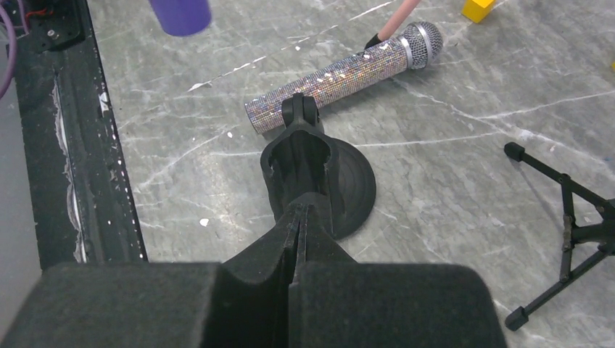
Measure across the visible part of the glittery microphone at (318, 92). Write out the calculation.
Physical size ≈ 22.6 cm
Endpoints: (252, 125), (440, 34)
Size in the image = √((440 − 252)² + (125 − 34)²) = 209 px
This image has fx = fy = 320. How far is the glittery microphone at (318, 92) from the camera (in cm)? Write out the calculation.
Distance from the camera = focal length × physical size / size in the image = 320 × 22.6 / 209 = 34.6 cm
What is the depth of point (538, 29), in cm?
37.4
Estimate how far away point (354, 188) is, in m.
0.331
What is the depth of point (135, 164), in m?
0.383
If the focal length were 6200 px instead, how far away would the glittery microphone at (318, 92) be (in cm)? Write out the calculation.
Distance from the camera = focal length × physical size / size in the image = 6200 × 22.6 / 209 = 670.4 cm
